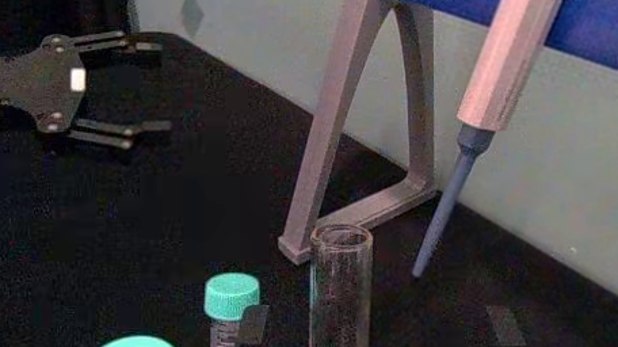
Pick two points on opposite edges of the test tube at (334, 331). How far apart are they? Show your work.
Actual span ≈ 1.8 cm
Edges: (309, 331), (369, 333)
Span in pixels = √((369 - 309)² + (333 - 331)²) = 60 px
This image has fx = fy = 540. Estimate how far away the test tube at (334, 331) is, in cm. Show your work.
Distance from the camera = focal length · actual span / span in pixels = 540 · 1.8 / 60 = 16.2 cm
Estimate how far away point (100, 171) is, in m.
0.498
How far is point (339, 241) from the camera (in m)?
0.154
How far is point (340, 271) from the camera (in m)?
0.152
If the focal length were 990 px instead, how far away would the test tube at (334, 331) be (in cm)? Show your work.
Distance from the camera = focal length · actual span / span in pixels = 990 · 1.8 / 60 = 29.7 cm
